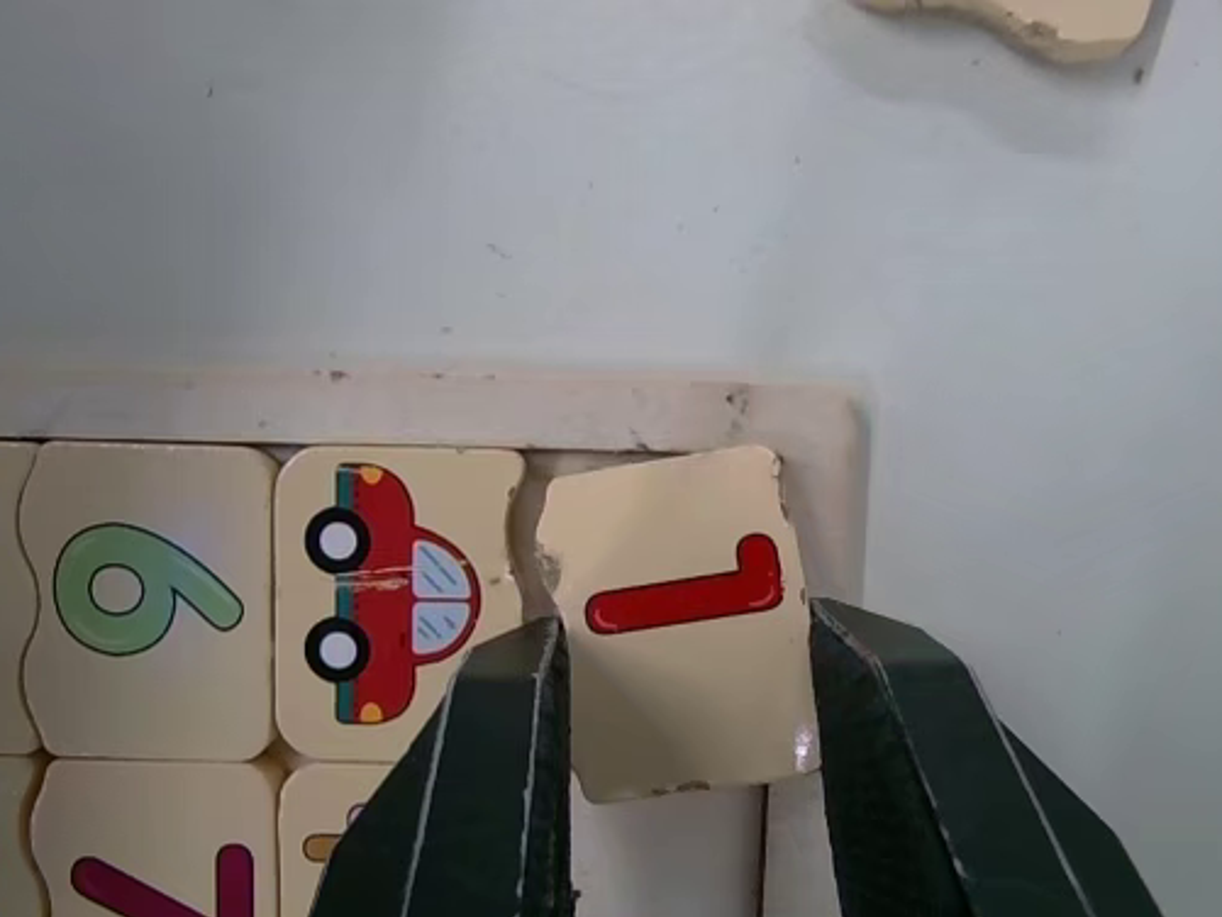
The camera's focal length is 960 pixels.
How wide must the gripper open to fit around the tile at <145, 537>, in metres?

Around 0.026 metres

